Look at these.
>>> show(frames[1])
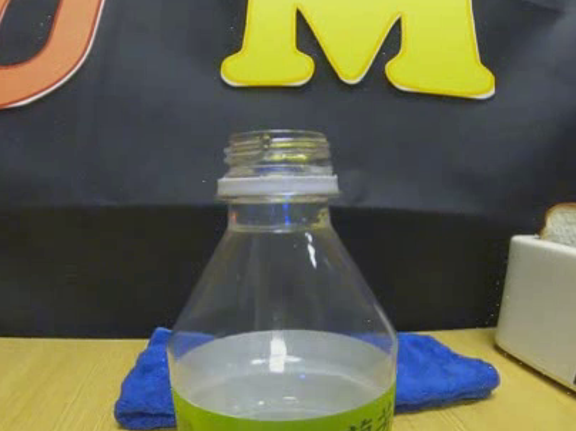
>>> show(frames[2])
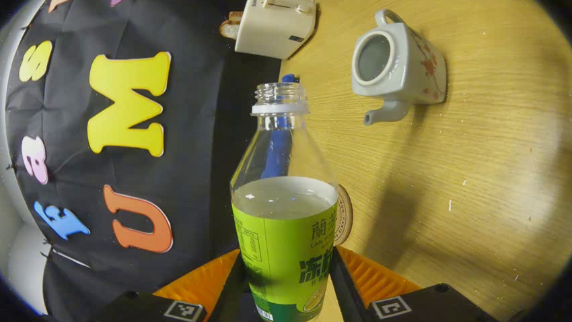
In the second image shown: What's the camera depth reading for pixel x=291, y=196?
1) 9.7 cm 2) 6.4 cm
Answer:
1) 9.7 cm
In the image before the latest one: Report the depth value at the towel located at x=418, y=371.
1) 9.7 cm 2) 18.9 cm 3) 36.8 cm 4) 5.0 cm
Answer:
3) 36.8 cm
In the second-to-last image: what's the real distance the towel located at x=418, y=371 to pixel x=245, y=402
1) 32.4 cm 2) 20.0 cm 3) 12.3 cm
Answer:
1) 32.4 cm
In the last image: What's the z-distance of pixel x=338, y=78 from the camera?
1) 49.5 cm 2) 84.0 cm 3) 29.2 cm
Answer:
3) 29.2 cm
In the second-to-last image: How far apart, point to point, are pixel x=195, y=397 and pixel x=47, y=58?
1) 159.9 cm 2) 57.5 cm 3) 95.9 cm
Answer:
2) 57.5 cm
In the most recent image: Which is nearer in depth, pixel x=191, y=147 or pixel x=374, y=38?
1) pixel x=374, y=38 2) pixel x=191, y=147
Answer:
1) pixel x=374, y=38
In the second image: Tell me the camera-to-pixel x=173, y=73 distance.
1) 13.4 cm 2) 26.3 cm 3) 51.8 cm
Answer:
3) 51.8 cm
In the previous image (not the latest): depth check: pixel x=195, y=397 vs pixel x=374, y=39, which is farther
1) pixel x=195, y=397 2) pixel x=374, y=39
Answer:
2) pixel x=374, y=39
